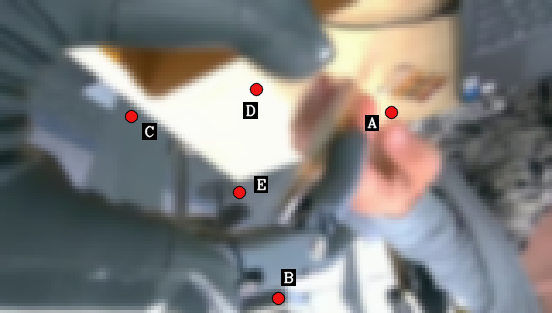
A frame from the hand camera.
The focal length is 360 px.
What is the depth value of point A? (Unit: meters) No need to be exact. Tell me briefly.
About 0.5 m from the camera.
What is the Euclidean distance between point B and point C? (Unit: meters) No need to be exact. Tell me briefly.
Around 4.9 m.
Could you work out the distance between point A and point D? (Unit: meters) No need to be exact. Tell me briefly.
roughly 0.2 m
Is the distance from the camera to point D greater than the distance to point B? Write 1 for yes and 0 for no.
0
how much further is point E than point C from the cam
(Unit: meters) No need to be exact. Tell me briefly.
Close to 1.2 m.
